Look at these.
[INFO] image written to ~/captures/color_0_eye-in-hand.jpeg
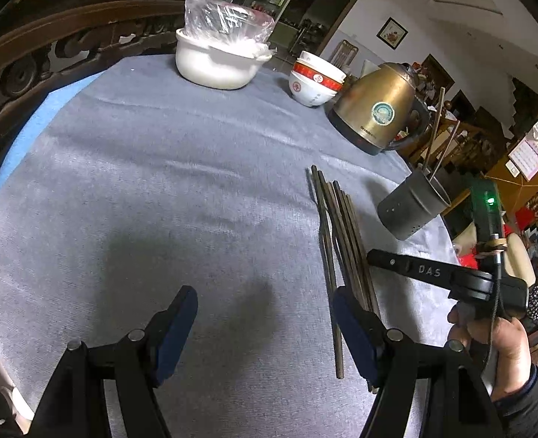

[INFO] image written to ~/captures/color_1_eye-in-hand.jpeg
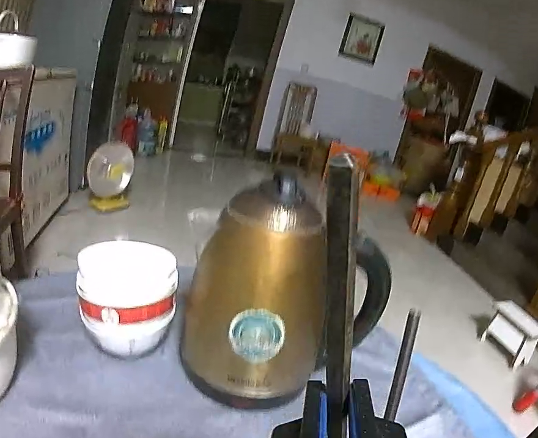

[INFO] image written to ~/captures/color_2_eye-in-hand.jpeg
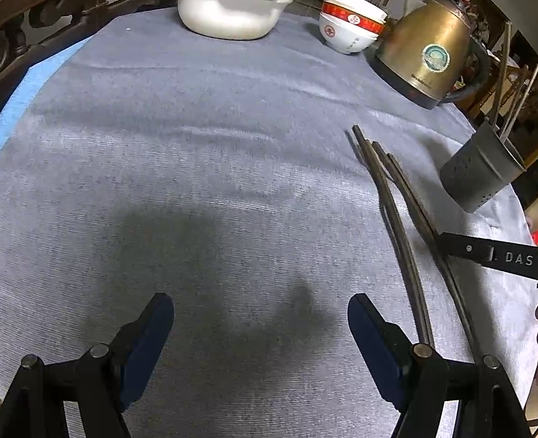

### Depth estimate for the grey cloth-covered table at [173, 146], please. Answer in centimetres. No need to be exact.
19

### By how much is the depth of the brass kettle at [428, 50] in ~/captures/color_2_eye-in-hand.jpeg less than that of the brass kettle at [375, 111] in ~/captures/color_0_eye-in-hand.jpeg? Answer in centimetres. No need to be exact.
8

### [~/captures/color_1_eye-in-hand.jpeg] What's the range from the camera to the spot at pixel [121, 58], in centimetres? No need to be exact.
291

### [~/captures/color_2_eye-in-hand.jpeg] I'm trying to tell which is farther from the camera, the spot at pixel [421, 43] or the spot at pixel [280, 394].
spot at pixel [421, 43]

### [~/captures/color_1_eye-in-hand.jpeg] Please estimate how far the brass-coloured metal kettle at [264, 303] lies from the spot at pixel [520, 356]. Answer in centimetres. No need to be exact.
174

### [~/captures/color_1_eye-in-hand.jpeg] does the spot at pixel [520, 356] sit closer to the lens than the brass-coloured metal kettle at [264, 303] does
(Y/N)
N

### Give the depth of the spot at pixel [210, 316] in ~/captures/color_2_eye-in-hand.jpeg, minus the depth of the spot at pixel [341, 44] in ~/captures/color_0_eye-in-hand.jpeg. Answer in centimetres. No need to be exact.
-312

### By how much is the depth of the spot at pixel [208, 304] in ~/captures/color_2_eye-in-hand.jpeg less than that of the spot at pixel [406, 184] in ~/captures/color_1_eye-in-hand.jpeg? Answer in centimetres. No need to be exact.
446

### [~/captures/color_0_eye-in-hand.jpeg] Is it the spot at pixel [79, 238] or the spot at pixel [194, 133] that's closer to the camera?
spot at pixel [79, 238]

